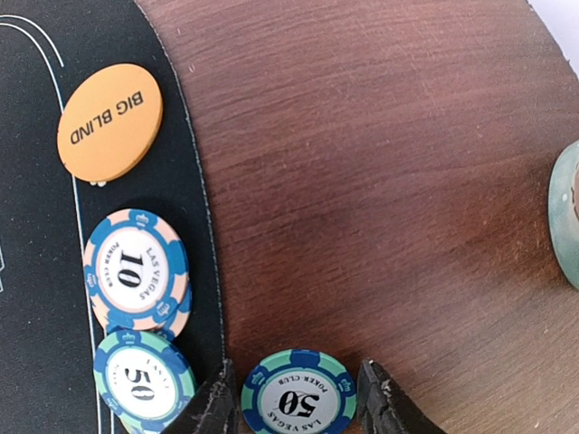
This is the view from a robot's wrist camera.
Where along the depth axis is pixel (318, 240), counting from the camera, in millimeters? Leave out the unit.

100

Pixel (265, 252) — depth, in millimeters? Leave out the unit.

99

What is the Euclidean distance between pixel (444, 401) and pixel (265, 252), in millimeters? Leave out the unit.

90

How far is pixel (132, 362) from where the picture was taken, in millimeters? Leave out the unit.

85

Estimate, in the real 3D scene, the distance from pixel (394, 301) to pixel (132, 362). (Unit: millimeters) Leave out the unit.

91

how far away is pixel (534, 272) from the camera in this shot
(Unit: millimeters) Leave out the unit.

99

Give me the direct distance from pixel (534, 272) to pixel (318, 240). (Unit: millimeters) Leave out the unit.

93

